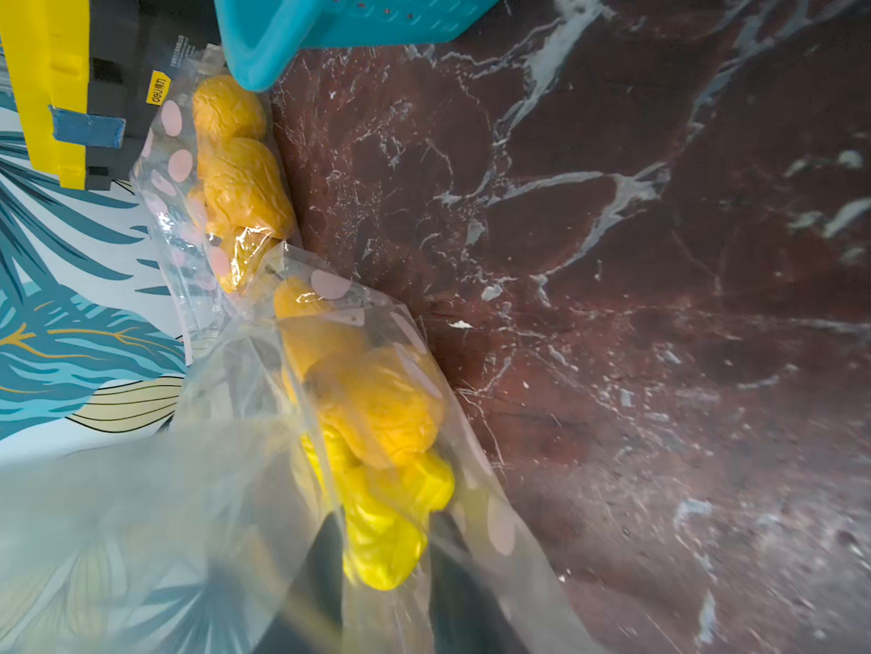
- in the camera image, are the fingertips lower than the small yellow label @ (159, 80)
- Yes.
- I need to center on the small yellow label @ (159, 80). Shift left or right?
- Left.
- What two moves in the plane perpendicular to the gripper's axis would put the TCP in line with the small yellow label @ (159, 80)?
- Left by 209mm and up by 122mm.
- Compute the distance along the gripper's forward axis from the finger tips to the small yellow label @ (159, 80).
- About 327mm.
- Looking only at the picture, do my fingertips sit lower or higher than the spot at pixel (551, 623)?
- Higher.
